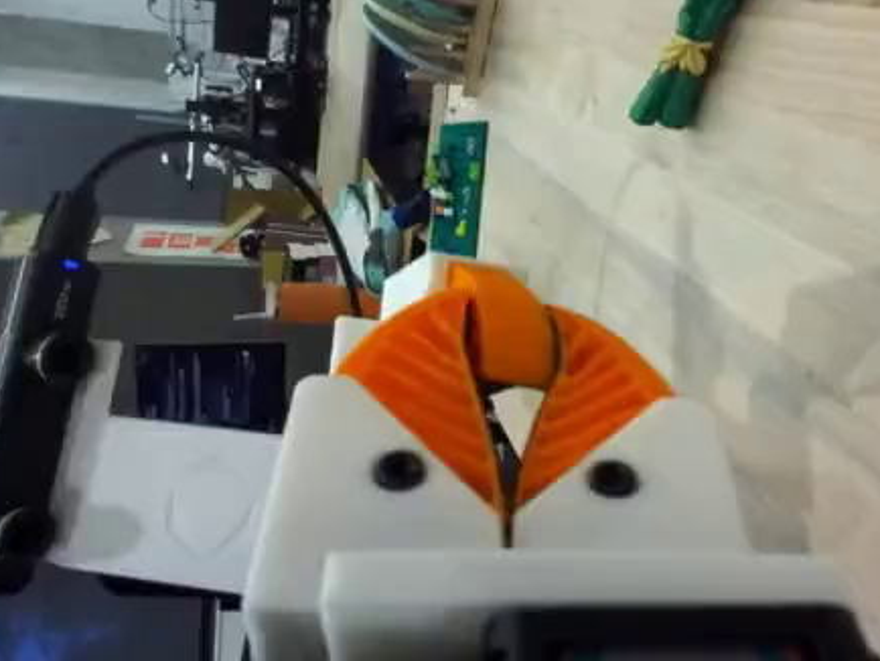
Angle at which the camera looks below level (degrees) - 17 degrees
